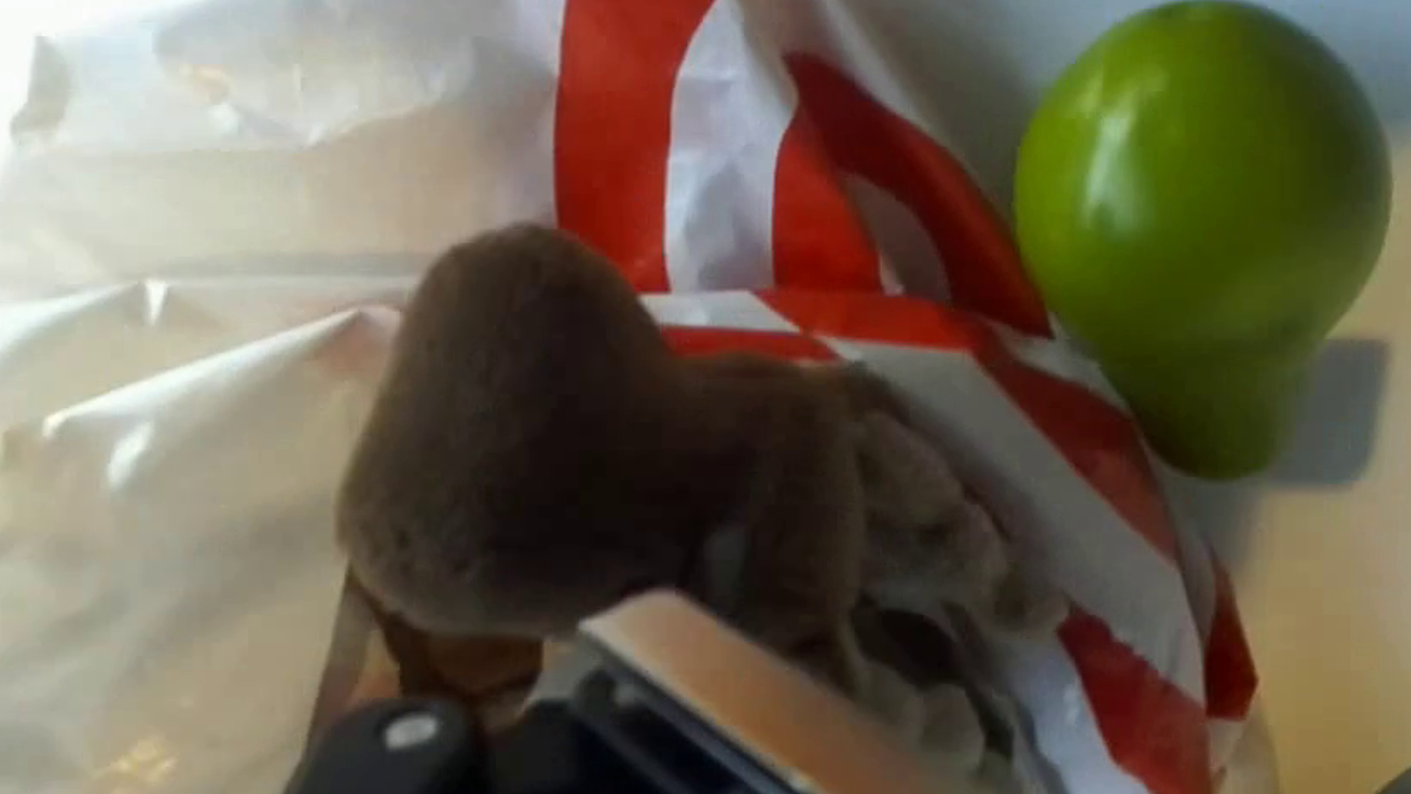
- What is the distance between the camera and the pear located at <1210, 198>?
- 21.1 cm.
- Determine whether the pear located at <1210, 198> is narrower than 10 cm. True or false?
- True.
